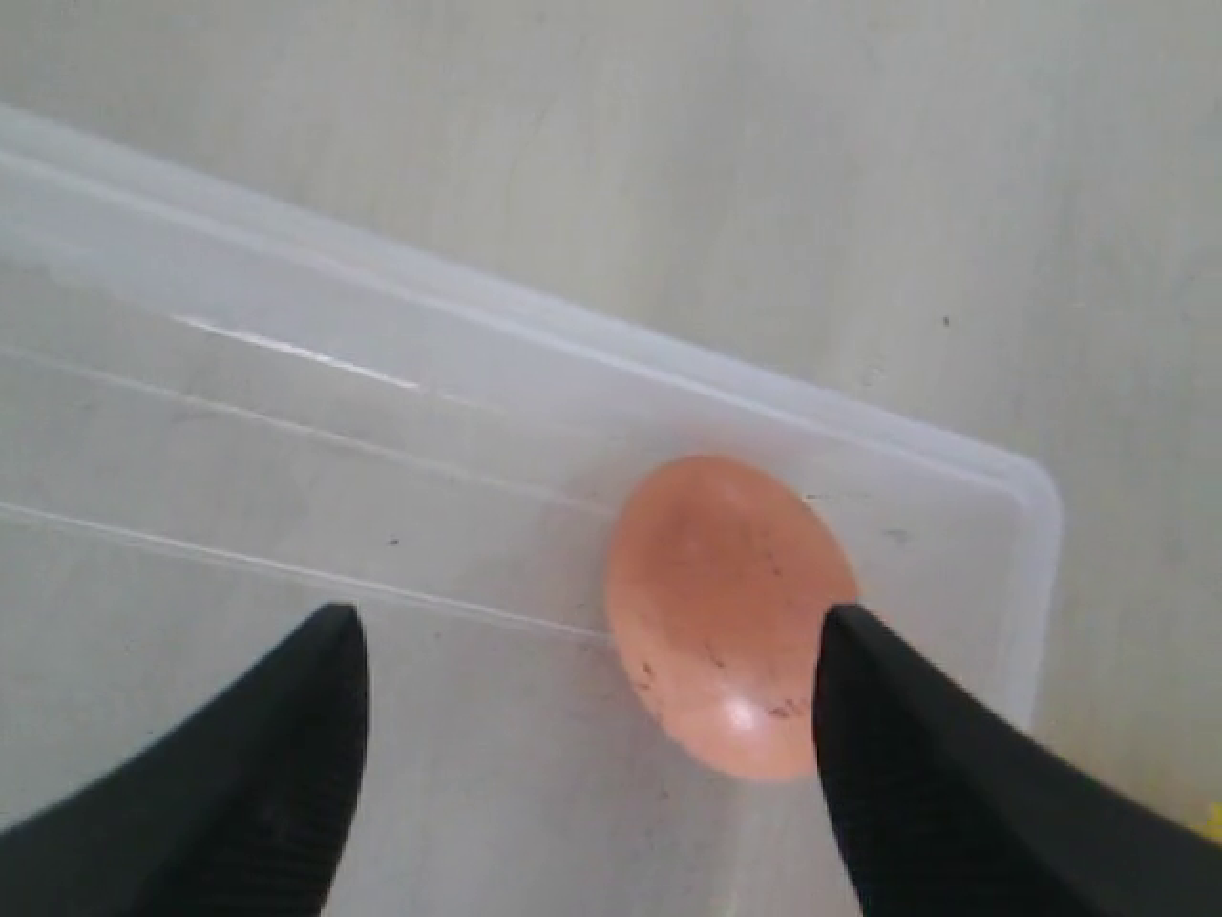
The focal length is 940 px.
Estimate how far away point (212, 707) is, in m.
0.091
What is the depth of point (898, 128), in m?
0.230
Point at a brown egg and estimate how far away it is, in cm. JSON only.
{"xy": [728, 574], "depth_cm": 15.6}
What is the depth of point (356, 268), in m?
0.180
